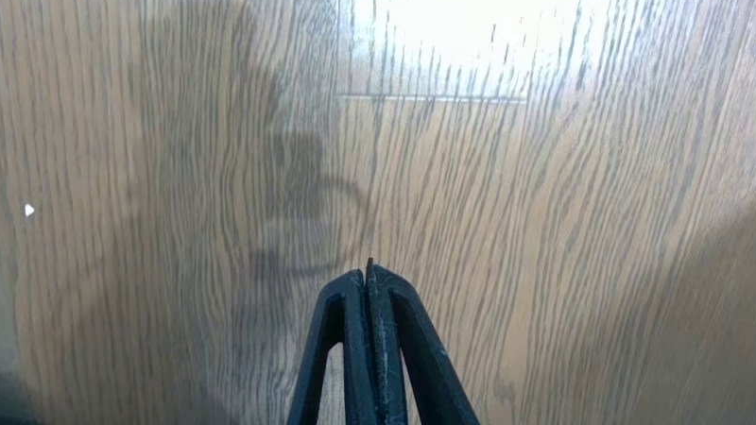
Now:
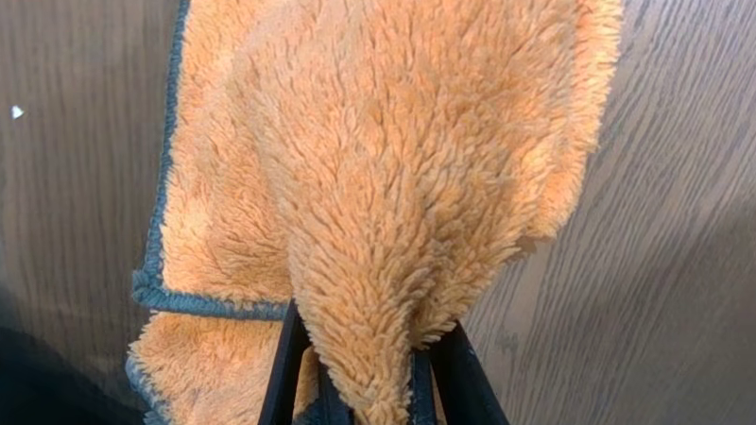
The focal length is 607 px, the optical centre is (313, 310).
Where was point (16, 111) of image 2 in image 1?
[28, 209]
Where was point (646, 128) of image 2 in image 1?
[603, 177]
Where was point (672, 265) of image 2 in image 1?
[650, 302]
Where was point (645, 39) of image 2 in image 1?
[588, 98]
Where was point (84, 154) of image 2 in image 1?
[90, 244]
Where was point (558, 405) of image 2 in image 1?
out of view
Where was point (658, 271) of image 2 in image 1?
[638, 308]
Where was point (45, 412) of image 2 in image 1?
out of view
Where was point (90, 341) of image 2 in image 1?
out of view
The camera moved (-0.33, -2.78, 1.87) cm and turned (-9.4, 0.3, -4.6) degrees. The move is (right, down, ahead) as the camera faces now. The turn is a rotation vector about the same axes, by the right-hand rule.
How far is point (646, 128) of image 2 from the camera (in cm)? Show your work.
Match in image 1: (603, 177)
Lens distortion: small
With the camera's turn undone = (603, 177) rotated by (9.4, -0.3, 4.6) degrees = (627, 94)
Disparity in y = 94 - 128 = -34 px
Pixels from centre = 94 - 310 = -216 px
Depth = (focal length × move down - pixels from centre × move ahead) / disparity = (607 × (-2.78) - (-216) × 1.87) / (-34) = (-1687.46 - (-403.92)) / (-34) = -1283.54 / (-34) = 37.8 cm
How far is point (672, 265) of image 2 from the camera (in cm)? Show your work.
Match in image 1: (650, 302)
Lens distortion: small
With the camera's turn undone = (650, 302) rotated by (9.4, -0.3, 4.6) degrees = (653, 229)
Disparity in y = 229 - 265 = -36 px
Pixels from centre = 229 - 310 = -81 px
Depth = (focal length × move down - pixels from centre × move ahead) / disparity = (607 × (-2.78) - (-81) × 1.87) / (-36) = (-1687.46 - (-151.47)) / (-36) = -1535.99 / (-36) = 42.7 cm
